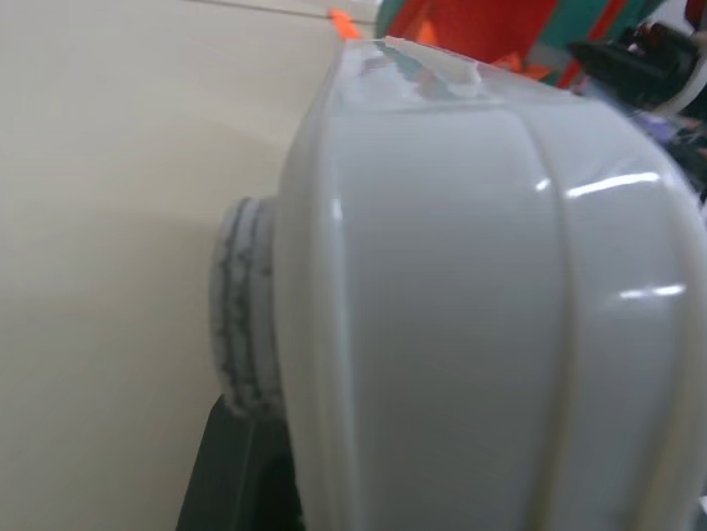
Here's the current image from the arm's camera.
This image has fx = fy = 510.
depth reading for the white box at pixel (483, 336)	5.3cm
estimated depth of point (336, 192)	5.8cm
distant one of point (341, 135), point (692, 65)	point (692, 65)
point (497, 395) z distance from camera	5.2cm
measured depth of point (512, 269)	5.5cm
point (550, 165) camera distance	6.1cm
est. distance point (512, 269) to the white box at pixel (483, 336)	0.8cm
